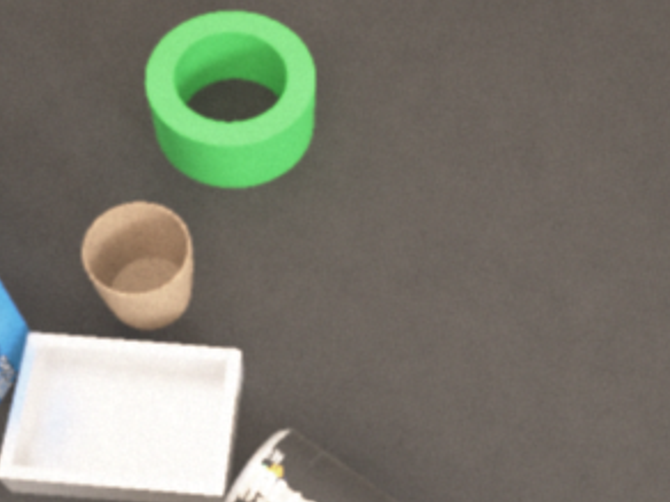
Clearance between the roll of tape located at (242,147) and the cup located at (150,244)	5.9 cm
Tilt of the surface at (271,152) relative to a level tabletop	90°
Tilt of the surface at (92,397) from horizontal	0°
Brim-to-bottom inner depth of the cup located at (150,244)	5.6 cm
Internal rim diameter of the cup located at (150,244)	6.1 cm
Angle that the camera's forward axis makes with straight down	29°
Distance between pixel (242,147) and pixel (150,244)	8.5 cm
